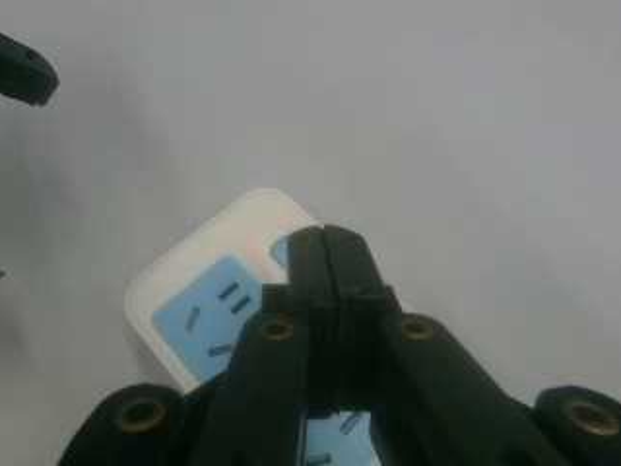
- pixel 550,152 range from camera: 22 cm
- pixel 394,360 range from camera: 7 cm
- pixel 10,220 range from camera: 18 cm
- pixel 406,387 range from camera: 6 cm
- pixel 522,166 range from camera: 21 cm
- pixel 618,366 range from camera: 17 cm
